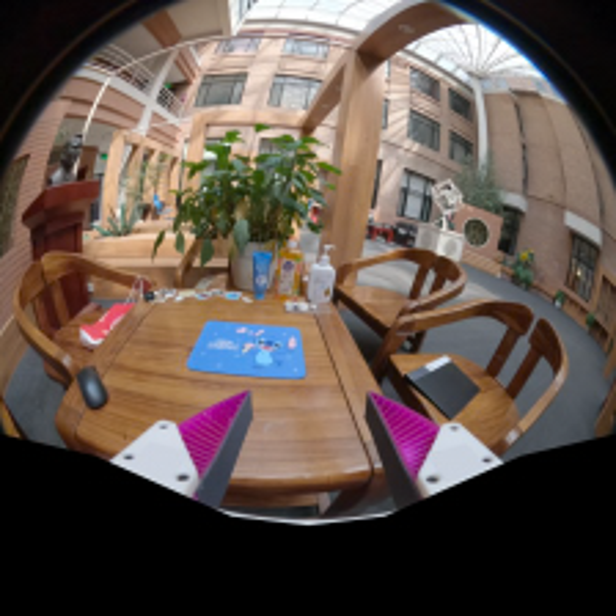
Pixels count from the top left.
1. Depth of the spot at (276, 413) from the viewer, in centimeters? Leave out the unit.
39
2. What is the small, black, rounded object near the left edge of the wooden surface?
A computer mouse.
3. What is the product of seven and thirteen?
Ninety-one.
4. What depth would a depth sensor at the camera report for pixel (345, 196), in centimeters? Leave out the unit.
171
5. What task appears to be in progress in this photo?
A two-jawed gripper appears to be approaching a tabletop, possibly to handle or arrange the items on it.
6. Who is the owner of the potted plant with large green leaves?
The photo cannot show that.
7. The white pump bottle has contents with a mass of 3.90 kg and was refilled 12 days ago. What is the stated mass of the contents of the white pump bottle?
The stated mass of the contents is 3.90 kg.
